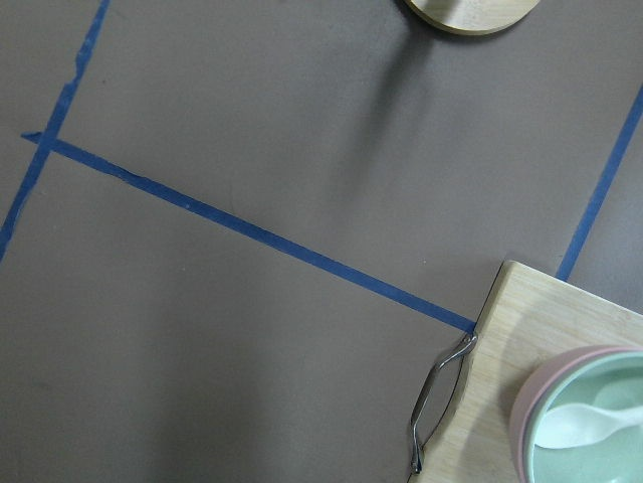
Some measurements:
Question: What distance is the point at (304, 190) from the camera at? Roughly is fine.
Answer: 0.35m

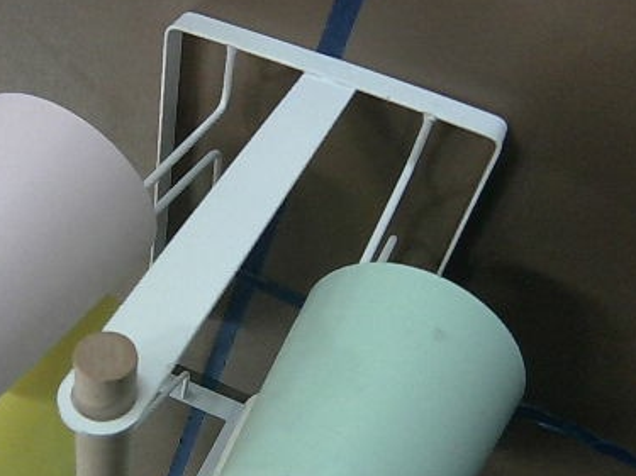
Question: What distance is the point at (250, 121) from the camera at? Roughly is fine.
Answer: 0.33m

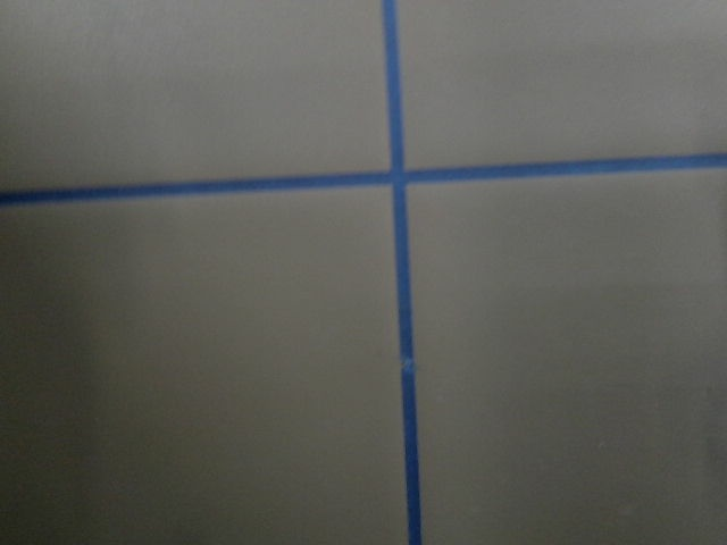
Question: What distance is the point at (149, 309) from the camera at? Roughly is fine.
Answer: 0.40m

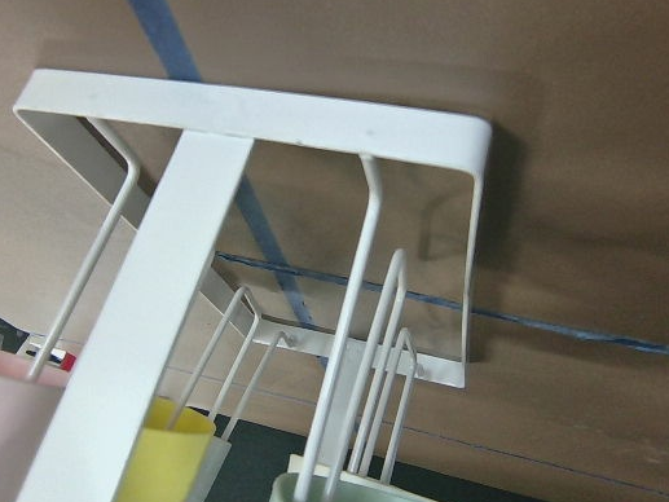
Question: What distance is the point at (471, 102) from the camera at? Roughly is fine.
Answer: 0.14m

